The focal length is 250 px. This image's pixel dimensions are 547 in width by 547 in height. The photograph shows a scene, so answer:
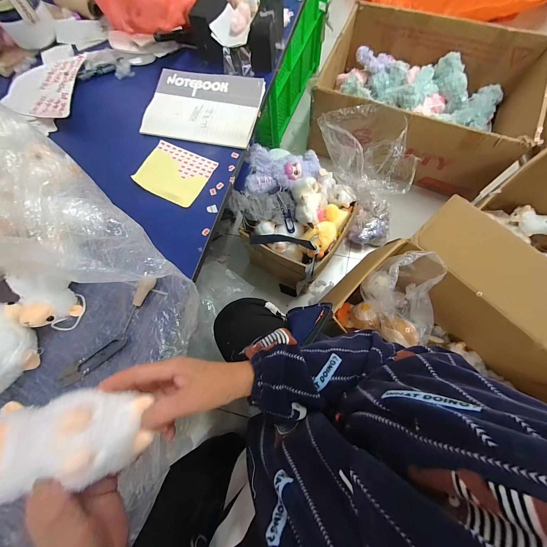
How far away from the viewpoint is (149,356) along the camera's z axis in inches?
13.08

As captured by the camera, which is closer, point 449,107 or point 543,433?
point 543,433

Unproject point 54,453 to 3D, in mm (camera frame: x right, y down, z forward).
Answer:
(-158, 130, 183)

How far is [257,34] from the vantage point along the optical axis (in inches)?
17.24

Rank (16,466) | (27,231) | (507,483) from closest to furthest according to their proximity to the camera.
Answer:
1. (507,483)
2. (16,466)
3. (27,231)

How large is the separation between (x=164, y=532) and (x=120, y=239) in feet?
1.82

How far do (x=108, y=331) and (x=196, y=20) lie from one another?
55.0cm

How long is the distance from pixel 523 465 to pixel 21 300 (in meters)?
0.50

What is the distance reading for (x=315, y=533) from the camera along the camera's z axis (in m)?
0.18

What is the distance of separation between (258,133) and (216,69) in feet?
1.91

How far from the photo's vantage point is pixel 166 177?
0.43 m

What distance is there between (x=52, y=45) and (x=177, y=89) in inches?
13.22

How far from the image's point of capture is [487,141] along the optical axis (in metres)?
0.73

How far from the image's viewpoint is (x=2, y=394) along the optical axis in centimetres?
31.0

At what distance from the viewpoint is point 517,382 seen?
2.320 ft

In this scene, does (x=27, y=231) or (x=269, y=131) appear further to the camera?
(x=269, y=131)

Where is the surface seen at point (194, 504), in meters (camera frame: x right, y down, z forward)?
(-0.169, 0.496, 0.544)

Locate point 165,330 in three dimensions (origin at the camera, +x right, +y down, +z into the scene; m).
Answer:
(-0.148, 0.078, 0.347)

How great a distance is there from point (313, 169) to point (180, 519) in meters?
0.88

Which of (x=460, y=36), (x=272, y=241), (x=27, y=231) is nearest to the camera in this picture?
(x=27, y=231)

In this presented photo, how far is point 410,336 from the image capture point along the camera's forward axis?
0.66 meters

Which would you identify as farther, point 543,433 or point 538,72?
point 538,72

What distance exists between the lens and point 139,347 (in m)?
0.34
